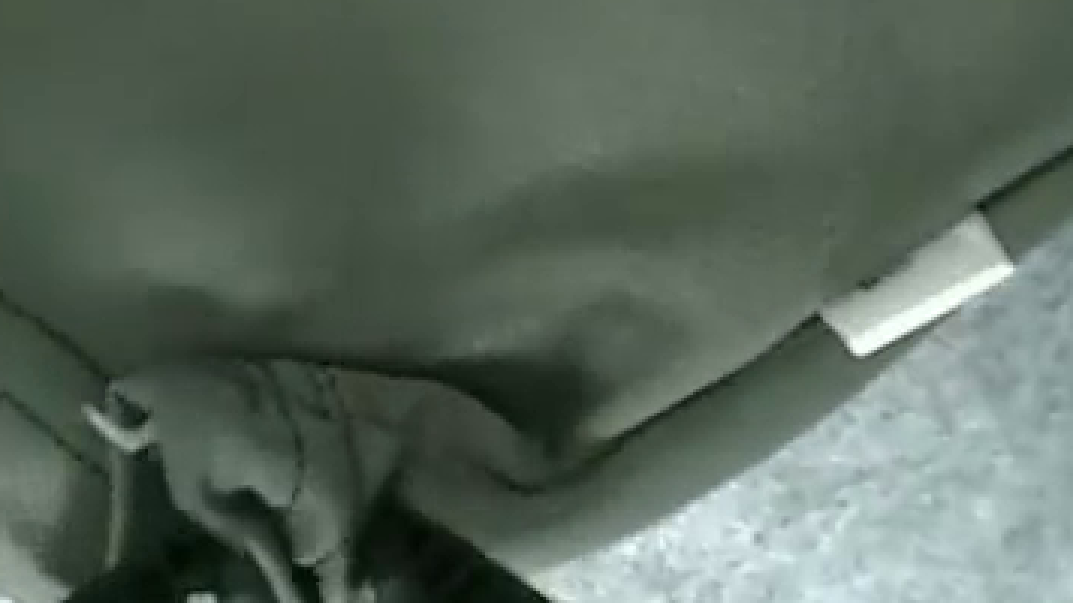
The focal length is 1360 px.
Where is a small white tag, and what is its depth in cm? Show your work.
Location: (914, 281)
Edge pixels: (838, 340), (997, 241)
Apparent size = √((997 - 838)² + (340 - 241)²) = 187 px
Physical size ≈ 1.8 cm
Distance = focal length · physical size / apparent size = 1360 · 1.8 / 187 = 13.1 cm
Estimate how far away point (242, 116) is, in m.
0.12
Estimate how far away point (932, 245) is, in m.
0.13
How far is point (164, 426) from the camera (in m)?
0.12
